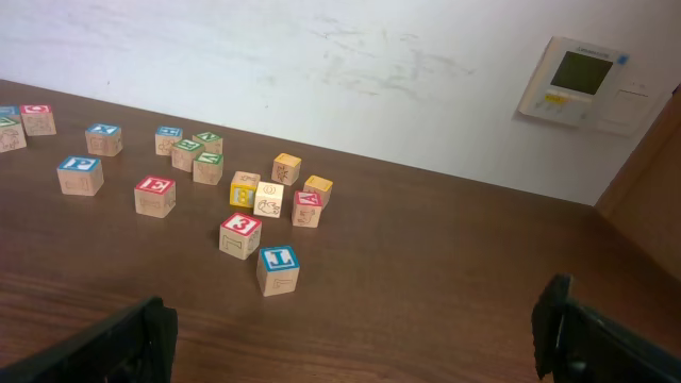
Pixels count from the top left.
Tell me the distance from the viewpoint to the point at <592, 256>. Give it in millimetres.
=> ~505 millimetres
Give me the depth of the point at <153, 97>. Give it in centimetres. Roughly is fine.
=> ~58 centimetres
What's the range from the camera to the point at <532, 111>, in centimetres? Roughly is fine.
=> ~57 centimetres
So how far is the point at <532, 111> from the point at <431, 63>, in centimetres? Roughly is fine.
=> ~19 centimetres
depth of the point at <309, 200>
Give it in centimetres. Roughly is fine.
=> ~41 centimetres
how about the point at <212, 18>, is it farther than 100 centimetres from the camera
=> no
